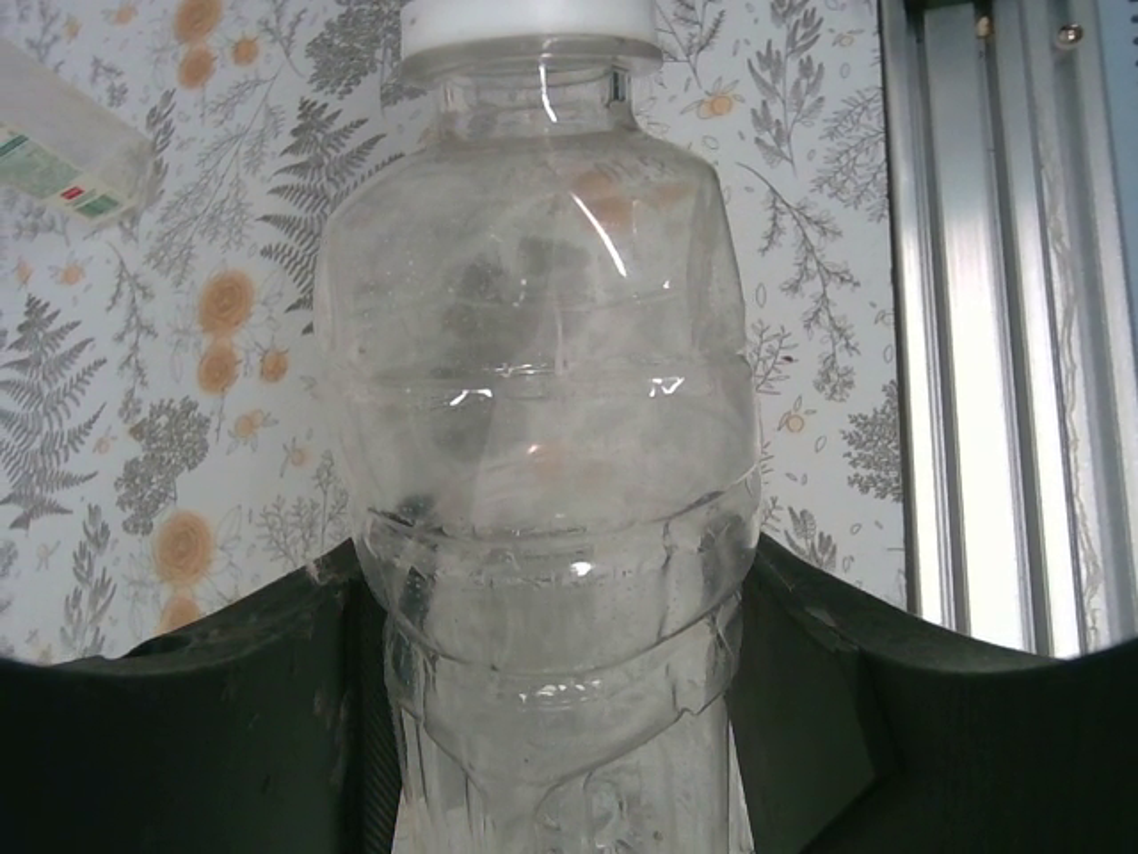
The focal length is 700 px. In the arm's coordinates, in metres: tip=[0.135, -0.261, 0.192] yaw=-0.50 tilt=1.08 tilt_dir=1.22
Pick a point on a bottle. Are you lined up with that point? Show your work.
Bottle: at (530, 298)
Where the gripper would land if it went straight down: (568, 516)
Error right in the image ≈ 0.019 m, ignoring height (the point only appears left of the landing spot because of the viewpoint)
Error up in the image ≈ 0.018 m
Image right, in the arm's axes = (cos(yaw), sin(yaw)) = (cos(-0.50), sin(-0.50)) = (0.878, -0.479)
Image up, in the arm's axes = (-sin(yaw), cos(yaw)) = (0.479, 0.878)
Move = error right × image right + error up × image up = 0.019 × (0.878, -0.479) + 0.018 × (0.479, 0.878) = (0.025, 0.007) m
Goal = tip + move = (0.135, -0.261) + (0.025, 0.007) = (0.160, -0.254) m
Length of the move = √(0.025² + 0.007²) = 0.026 m
Lined up (within 0.02 m)? 0.026 ≥ 0.02, so no
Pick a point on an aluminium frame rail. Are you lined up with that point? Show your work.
Aluminium frame rail: at (1009, 249)
Where the gripper would land if it went straight down: (568, 516)
Error right in the image ≈ 0.150 m
Error up in the image ≈ 0.129 m
Image right, in the arm's axes = (cos(yaw), sin(yaw)) = (cos(-0.50), sin(-0.50)) = (0.878, -0.479)
Image up, in the arm's axes = (-sin(yaw), cos(yaw)) = (0.479, 0.878)
Move = error right × image right + error up × image up = 0.150 × (0.878, -0.479) + 0.129 × (0.479, 0.878) = (0.193, 0.041) m
Goal = tip + move = (0.135, -0.261) + (0.193, 0.041) = (0.328, -0.220) m
Length of the move = √(0.193² + 0.041²) = 0.197 m
Lined up (within 0.02 m)? 0.197 ≥ 0.02, so no
